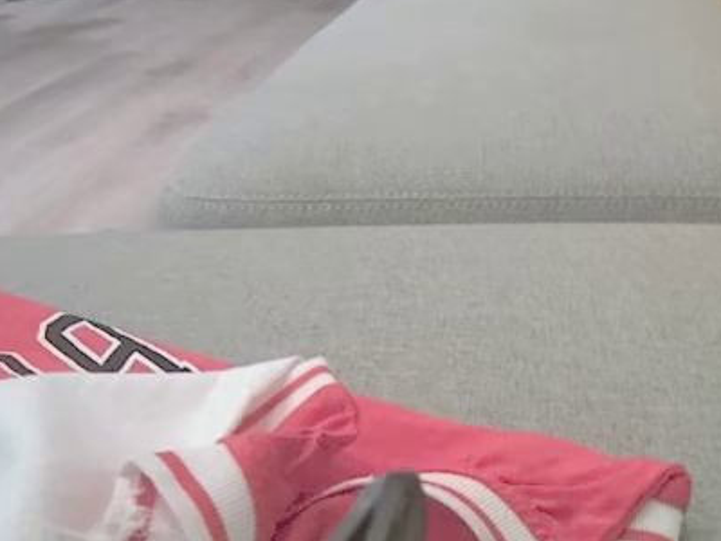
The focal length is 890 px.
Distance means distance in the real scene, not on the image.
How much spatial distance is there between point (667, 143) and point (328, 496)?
1.634 ft

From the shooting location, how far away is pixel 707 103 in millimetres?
689

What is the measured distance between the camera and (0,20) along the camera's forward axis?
3536 mm

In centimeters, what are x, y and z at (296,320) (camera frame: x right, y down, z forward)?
(-2.3, 1.9, 35.2)

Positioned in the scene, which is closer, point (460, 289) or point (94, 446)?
point (94, 446)

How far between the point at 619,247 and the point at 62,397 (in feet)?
0.87

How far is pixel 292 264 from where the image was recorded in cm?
41.4

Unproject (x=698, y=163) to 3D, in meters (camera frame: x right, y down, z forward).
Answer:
(0.232, -0.078, 0.606)

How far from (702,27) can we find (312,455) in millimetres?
870

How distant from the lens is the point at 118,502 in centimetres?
18.3

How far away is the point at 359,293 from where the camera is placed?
0.37m

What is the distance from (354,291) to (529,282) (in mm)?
71

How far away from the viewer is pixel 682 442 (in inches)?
9.98

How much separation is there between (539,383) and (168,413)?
0.407ft

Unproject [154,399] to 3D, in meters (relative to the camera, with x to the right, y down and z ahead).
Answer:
(-0.047, 0.031, 0.224)

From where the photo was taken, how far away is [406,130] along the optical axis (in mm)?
687

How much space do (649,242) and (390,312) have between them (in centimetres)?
13.8

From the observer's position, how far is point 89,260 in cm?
44.0

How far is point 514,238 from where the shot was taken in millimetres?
427
